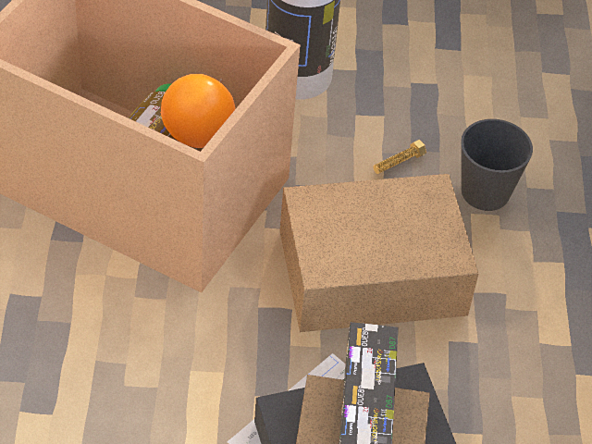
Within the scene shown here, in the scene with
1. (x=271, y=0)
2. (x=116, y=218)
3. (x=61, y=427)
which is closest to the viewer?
(x=61, y=427)

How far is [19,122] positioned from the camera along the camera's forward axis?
1.62m

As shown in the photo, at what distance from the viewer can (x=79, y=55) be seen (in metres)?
1.82

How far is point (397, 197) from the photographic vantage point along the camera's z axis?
1677 mm

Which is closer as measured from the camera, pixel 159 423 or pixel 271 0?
pixel 159 423

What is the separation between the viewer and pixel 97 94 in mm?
1851

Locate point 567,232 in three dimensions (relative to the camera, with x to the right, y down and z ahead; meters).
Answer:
(0.319, 0.013, 1.762)

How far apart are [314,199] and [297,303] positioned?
4.67 inches

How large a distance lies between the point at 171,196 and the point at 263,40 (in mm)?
203

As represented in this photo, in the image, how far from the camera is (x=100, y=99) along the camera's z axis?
184.9 centimetres

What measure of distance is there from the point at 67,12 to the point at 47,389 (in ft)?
1.48

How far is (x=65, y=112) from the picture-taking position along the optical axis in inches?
61.72

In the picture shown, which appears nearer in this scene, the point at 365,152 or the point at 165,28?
the point at 165,28

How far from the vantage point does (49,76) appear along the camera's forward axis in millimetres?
1769

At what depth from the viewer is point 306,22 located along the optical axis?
1773 millimetres

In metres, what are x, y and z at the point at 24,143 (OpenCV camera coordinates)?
(-0.299, -0.086, 1.649)

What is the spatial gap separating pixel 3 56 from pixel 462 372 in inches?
24.07
